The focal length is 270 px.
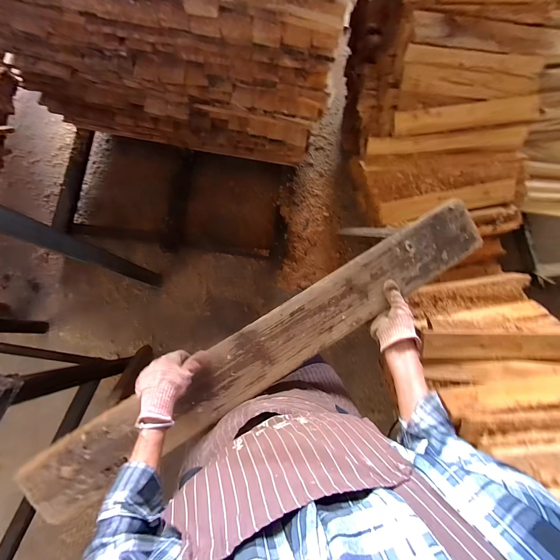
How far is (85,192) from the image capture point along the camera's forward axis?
1217 mm

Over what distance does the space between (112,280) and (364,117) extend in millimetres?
1272

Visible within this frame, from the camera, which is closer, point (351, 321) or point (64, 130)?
point (351, 321)

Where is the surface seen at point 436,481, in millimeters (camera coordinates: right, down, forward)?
(129, 167, 220)

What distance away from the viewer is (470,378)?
29.75 inches

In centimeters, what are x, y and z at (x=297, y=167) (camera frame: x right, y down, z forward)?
(8.7, -57.1, 135.8)

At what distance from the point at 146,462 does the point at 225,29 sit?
92.6cm

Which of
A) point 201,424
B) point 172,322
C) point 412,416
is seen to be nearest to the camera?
point 412,416

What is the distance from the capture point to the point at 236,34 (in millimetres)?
673

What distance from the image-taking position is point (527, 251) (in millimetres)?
1249

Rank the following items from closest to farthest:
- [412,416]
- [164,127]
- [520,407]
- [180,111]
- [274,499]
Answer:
[274,499] → [412,416] → [520,407] → [180,111] → [164,127]

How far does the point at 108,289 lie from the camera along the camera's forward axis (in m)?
1.178

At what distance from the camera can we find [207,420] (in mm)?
497

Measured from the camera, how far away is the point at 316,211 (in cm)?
133.3

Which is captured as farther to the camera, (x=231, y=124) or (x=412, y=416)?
(x=231, y=124)

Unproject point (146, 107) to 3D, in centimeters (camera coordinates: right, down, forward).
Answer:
(-46.6, -60.2, 93.1)

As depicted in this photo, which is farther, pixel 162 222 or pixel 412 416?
pixel 162 222

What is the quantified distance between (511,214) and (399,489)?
1166 mm

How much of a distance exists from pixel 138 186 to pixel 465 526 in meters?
1.409

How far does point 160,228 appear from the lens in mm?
1199

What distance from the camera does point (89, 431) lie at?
465 mm

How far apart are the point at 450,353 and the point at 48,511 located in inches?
38.49

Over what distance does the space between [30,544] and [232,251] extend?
5.079ft
